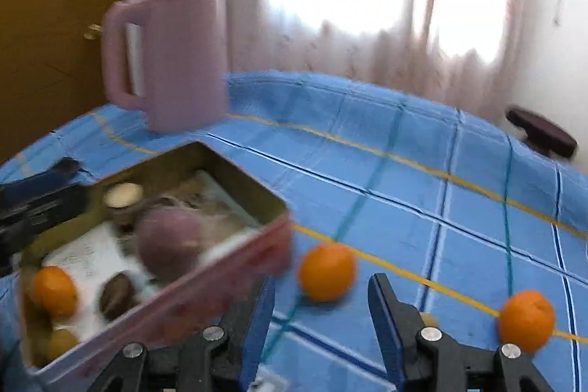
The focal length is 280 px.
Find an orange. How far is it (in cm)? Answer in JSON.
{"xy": [327, 271], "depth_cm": 16.5}
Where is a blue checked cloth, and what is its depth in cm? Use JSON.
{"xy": [423, 169], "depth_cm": 31.0}
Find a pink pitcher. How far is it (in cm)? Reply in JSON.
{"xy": [181, 24], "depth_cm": 27.5}
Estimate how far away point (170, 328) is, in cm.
12.9
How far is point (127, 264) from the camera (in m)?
0.177
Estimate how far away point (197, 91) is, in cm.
34.5
